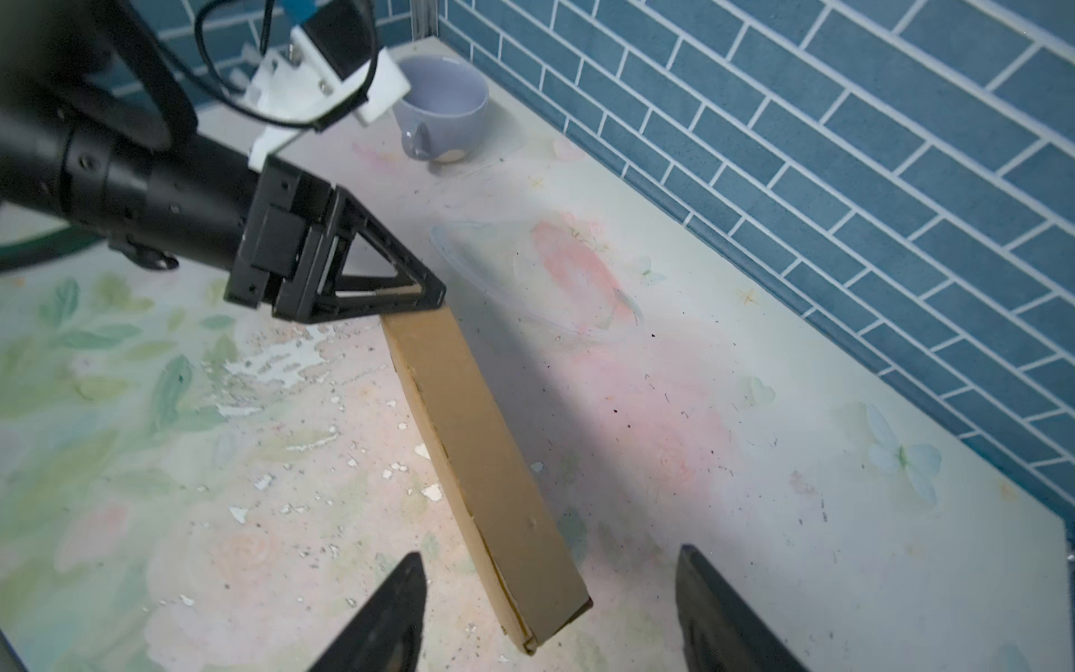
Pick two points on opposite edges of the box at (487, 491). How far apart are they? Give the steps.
True size ~ 18.1 cm
Edges: (401, 313), (556, 632)
Apparent size = sqrt((556 - 401)**2 + (632 - 313)**2) = 355 px
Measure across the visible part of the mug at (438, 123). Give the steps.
True size ~ 13.0 cm
Edges: (434, 160), (446, 56)
Apparent size = sqrt((446 - 434)**2 + (160 - 56)**2) = 105 px
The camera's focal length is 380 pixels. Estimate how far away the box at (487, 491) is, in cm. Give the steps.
Distance from the camera = focal length * true size / apparent size = 380 * 18.1 / 355 = 19.4 cm
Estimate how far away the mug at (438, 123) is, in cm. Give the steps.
Distance from the camera = focal length * true size / apparent size = 380 * 13.0 / 105 = 47.0 cm
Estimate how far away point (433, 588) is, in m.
0.298
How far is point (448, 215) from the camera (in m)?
0.476
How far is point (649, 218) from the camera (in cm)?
55.9
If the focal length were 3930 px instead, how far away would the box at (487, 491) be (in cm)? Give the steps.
Distance from the camera = focal length * true size / apparent size = 3930 * 18.1 / 355 = 200.4 cm
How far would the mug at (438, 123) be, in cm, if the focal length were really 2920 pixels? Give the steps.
Distance from the camera = focal length * true size / apparent size = 2920 * 13.0 / 105 = 361.5 cm
